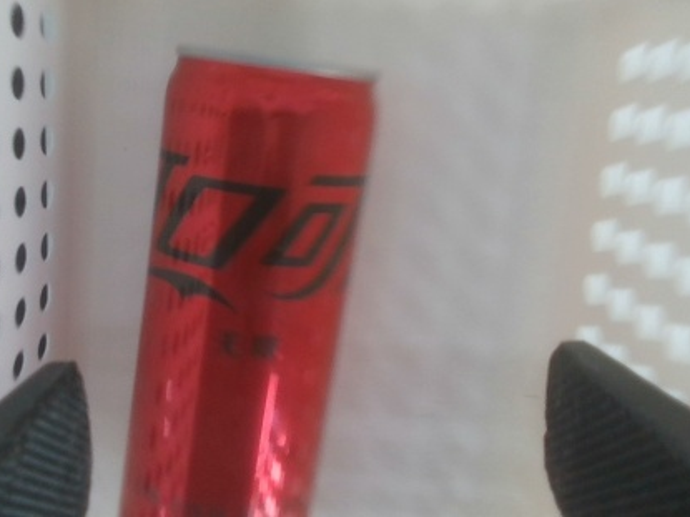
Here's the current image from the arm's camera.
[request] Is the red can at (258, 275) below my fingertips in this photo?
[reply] No.
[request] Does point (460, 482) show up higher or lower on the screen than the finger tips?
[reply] Lower.
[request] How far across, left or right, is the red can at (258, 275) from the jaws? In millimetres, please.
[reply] Left by 14 mm.
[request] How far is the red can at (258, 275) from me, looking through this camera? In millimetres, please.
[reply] Roughly 191 mm.
